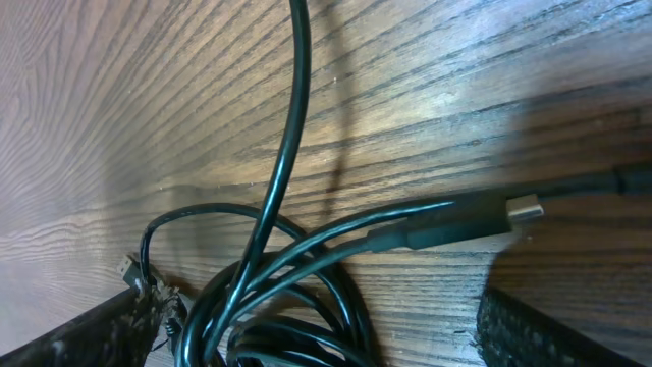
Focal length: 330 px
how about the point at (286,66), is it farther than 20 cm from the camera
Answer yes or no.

no

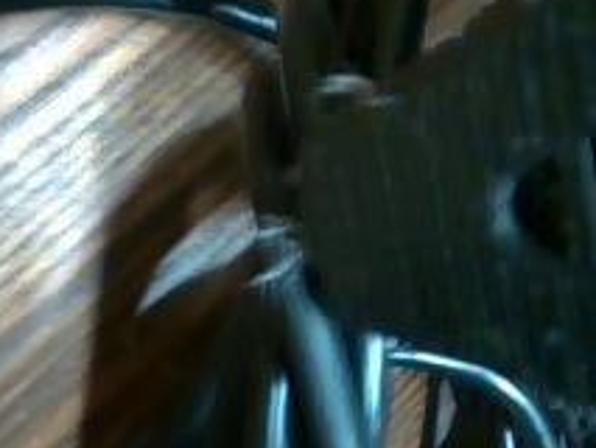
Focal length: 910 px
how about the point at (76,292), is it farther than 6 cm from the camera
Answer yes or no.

yes

